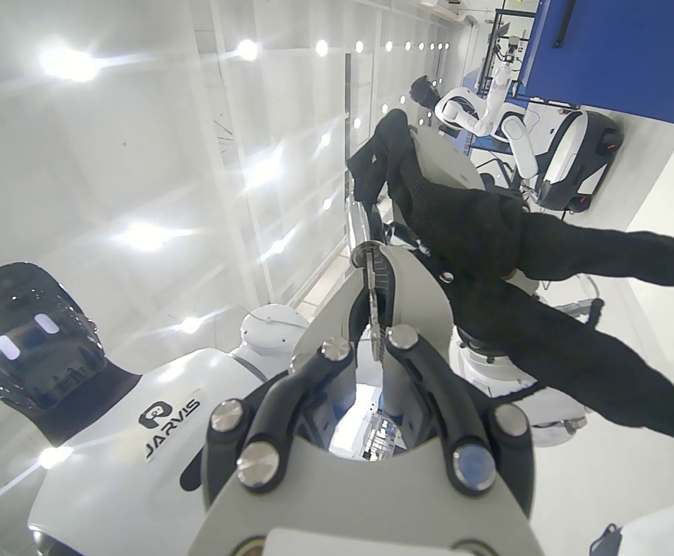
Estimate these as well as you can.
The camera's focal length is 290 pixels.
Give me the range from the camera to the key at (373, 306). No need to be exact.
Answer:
The key at (373, 306) sits about 11 cm away.
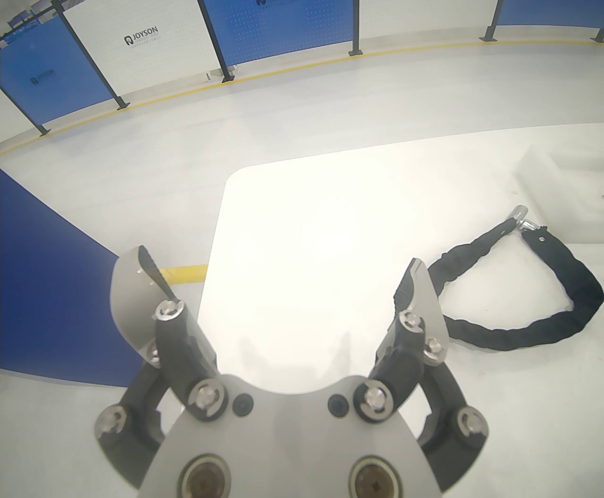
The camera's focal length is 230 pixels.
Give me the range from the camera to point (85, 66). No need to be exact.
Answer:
Point (85, 66) sits about 234 cm away.
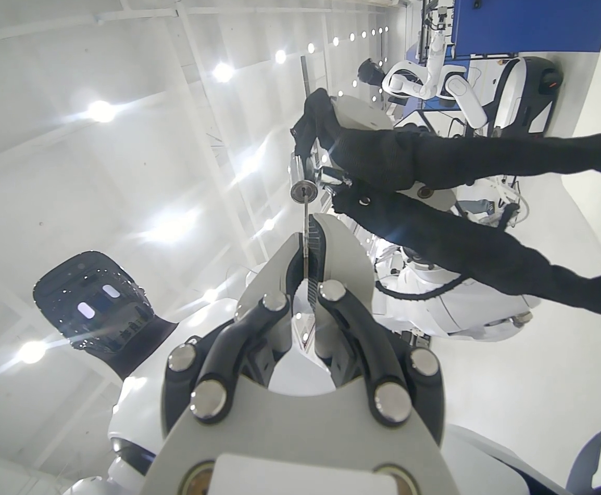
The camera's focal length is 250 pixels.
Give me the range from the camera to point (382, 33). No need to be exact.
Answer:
Point (382, 33) sits about 590 cm away.
